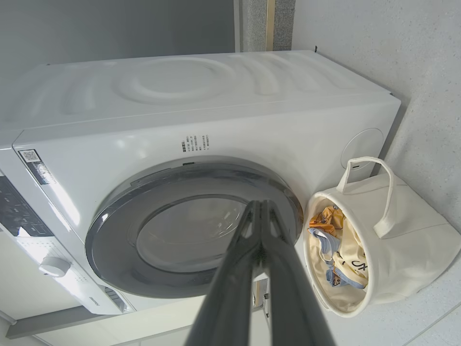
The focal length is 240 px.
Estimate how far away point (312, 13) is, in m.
0.88
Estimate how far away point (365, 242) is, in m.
0.40
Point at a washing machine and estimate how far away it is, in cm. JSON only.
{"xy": [121, 153], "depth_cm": 39.6}
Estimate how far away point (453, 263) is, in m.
0.47
